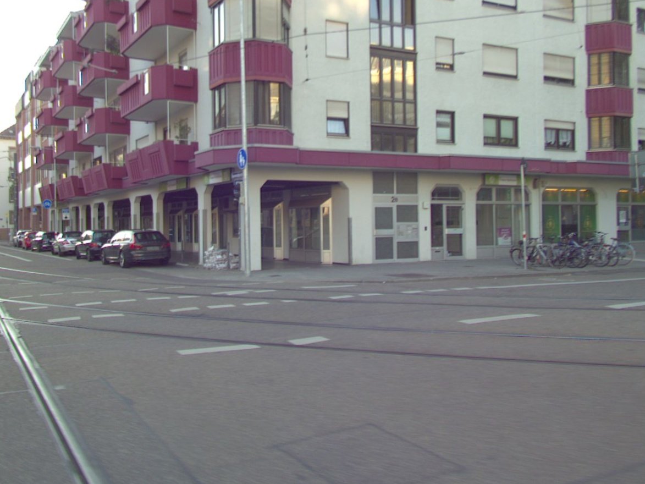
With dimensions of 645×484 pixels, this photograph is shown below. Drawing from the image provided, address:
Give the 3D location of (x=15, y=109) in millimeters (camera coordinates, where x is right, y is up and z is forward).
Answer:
(-36273, 15287, 59868)

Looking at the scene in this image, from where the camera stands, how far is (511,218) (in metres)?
25.4

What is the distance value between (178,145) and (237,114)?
3.62 meters

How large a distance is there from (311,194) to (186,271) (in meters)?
5.86

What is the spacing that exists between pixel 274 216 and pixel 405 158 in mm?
6265

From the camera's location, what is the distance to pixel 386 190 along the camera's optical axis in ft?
67.5

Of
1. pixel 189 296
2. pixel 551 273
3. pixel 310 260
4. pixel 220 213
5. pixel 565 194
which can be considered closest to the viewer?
pixel 189 296

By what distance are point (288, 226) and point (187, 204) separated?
10755mm

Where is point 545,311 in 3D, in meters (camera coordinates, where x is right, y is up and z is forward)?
(3.71, -1.13, 10.07)

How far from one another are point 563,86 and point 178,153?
16.8 metres

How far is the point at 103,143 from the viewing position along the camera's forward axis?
97.1 ft

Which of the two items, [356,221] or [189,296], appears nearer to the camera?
[189,296]

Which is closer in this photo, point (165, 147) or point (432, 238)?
point (165, 147)

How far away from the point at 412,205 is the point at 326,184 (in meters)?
3.38

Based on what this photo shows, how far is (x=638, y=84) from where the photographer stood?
27.8 metres

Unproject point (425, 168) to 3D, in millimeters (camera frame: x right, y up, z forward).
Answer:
(3616, 2571, 20298)

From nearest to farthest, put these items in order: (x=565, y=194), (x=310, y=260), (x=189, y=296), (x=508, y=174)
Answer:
(x=189, y=296)
(x=310, y=260)
(x=508, y=174)
(x=565, y=194)

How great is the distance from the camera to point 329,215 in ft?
73.2

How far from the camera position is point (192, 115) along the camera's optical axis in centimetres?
2078

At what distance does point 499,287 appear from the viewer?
1373cm

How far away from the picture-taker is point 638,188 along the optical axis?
28.0m

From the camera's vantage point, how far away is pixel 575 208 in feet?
86.8

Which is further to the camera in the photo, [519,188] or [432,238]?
[519,188]
